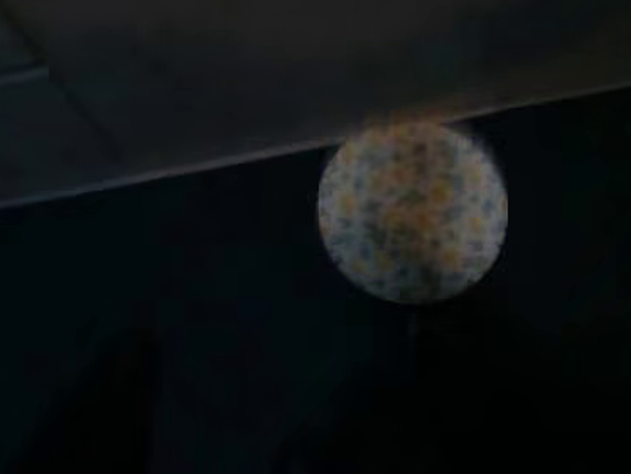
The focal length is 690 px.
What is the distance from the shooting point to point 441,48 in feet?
1.59

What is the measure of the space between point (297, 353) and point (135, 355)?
60.2 centimetres

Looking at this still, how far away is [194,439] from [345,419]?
0.15m

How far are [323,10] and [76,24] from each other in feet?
0.45

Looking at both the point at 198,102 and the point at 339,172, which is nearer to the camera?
the point at 198,102

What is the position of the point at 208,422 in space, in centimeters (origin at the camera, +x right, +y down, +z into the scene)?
(-10.6, 18.4, 67.8)

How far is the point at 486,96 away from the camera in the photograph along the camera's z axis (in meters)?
0.63

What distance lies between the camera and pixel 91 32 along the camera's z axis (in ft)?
1.14

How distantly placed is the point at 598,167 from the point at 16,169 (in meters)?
0.57

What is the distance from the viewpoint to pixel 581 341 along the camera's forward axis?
70.5cm

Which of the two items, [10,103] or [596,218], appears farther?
[596,218]

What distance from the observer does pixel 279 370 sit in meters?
0.69

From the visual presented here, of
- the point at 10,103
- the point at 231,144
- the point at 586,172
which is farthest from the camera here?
the point at 586,172

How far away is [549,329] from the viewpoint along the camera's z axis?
70.4 cm

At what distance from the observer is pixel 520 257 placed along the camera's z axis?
712 millimetres

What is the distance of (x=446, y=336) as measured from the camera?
102 millimetres

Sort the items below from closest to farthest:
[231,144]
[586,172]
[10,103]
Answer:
[10,103]
[231,144]
[586,172]

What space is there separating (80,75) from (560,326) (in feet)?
1.73

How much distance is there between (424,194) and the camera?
0.71 meters

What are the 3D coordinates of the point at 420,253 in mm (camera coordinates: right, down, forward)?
(106, 16, 705)

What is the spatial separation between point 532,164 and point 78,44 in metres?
0.51

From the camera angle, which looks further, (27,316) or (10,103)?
(27,316)

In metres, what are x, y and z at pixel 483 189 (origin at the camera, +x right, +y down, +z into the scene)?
(0.171, -0.049, 0.716)
